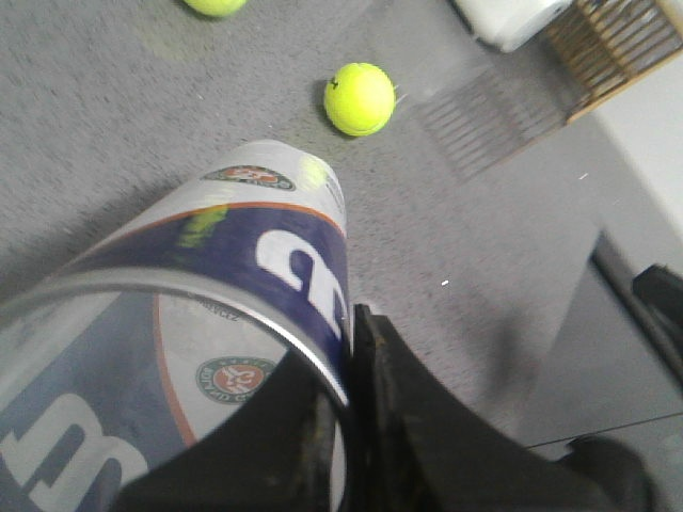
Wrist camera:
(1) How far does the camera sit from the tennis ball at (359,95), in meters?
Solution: 0.463
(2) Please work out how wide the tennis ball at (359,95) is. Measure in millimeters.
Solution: 62
